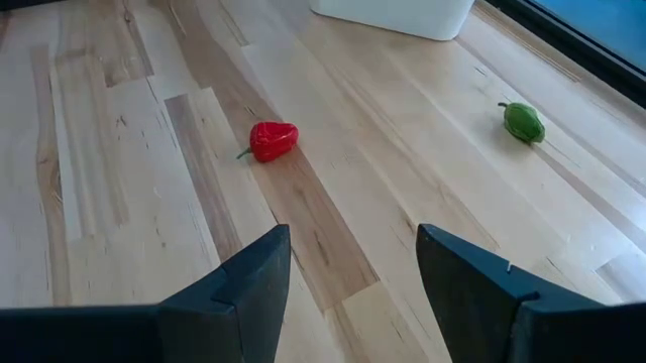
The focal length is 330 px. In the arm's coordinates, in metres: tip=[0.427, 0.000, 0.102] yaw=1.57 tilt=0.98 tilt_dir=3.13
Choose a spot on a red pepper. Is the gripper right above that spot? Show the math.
Red pepper: pixel (273, 140)
Where the gripper would land: (343, 316)
Offset right in the picture ≈ -0.052 m
Offset up in the picture ≈ 0.123 m
Picture right, in the arm's axes = (cos(yaw), sin(yaw)) = (cos(1.57), sin(1.57)) = (0.001, 1.000)
Picture up, in the arm's axes = (-sin(yaw), cos(yaw)) = (-1.000, 0.001)
Move = offset right · picture right + offset up · picture up = -0.052 · (0.001, 1.000) + 0.123 · (-1.000, 0.001) = (-0.123, -0.052) m
New position = tip + move = (0.427, 0.000) + (-0.123, -0.052) = (0.304, -0.052) m
Length of the move = √((-0.123)² + (-0.052)²) = 0.134 m
Lined up (within 0.02 m)? 0.134 ≥ 0.02, so no
